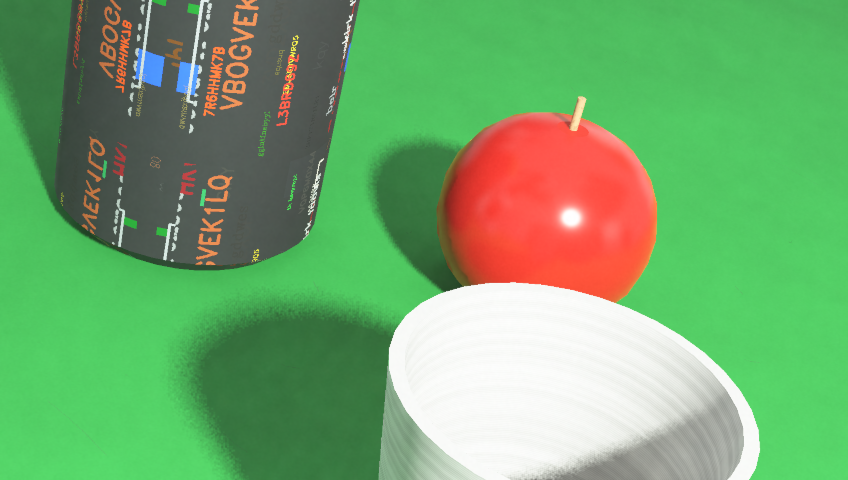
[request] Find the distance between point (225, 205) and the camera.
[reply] The depth of point (225, 205) is 0.411 meters.
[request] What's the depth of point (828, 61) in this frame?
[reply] From the lens, point (828, 61) is about 0.706 meters away.
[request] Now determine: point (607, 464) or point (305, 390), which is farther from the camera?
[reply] Of the pair point (607, 464) and point (305, 390), the one farther out is point (305, 390).
